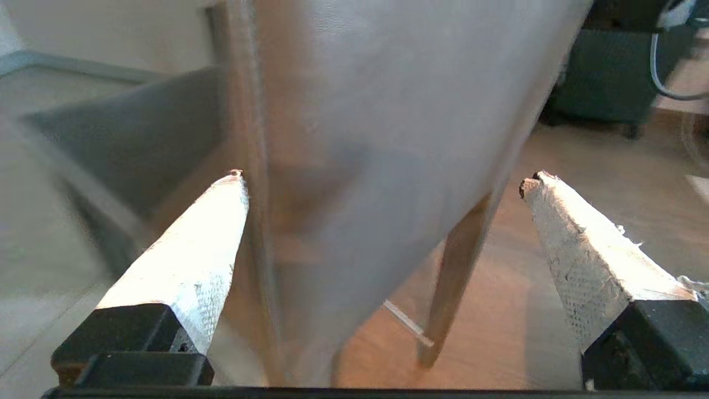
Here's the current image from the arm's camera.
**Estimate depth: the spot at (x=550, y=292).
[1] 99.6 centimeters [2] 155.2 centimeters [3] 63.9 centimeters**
[1]

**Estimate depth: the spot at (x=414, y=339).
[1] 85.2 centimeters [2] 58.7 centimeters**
[1]

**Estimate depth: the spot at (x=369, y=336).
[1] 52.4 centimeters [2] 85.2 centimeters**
[2]

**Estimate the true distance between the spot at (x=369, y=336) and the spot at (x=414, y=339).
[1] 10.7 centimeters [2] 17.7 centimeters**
[1]

